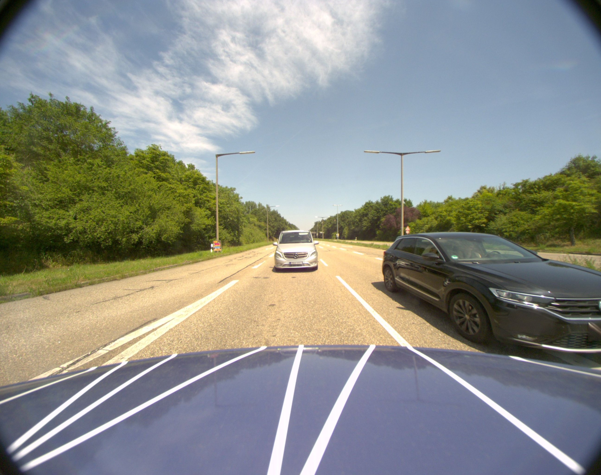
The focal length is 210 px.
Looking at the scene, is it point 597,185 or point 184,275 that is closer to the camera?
point 184,275

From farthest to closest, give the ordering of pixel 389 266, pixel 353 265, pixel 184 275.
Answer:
1. pixel 353 265
2. pixel 184 275
3. pixel 389 266

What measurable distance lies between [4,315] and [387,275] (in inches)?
362

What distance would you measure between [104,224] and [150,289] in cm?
779

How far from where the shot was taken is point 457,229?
29.9m

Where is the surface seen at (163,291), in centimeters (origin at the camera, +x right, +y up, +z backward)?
(-442, -166, -676)

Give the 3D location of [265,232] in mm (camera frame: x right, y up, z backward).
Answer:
(-12222, 2646, -71491)

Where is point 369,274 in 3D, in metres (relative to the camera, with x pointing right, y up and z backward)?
(2.73, -1.42, -8.56)

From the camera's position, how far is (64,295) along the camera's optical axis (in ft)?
21.3

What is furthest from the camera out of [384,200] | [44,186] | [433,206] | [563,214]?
[384,200]

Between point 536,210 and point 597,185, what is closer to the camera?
point 597,185

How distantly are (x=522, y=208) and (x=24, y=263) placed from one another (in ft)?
143

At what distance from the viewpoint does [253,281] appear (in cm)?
802

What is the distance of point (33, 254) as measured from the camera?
1127 centimetres

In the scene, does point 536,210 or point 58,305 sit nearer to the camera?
point 58,305

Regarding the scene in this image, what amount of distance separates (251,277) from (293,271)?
202cm

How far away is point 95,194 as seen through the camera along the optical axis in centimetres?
1415

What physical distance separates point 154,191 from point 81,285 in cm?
955

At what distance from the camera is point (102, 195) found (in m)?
13.9

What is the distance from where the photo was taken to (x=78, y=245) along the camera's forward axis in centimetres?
1329

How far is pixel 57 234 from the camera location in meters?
11.1

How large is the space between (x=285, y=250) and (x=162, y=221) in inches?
446

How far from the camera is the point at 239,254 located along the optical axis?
2012 cm
